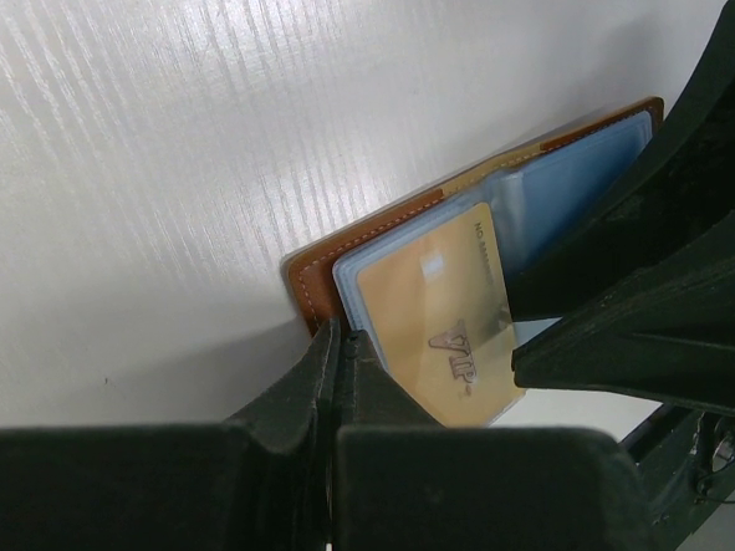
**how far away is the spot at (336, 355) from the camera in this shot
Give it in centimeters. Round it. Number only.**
12

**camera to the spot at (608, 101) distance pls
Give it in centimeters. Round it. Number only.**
19

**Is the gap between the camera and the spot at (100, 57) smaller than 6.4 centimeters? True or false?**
false

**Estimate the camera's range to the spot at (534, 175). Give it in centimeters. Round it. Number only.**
17

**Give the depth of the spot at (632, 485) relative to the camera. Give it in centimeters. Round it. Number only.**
3

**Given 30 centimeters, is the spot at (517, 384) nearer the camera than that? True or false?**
true

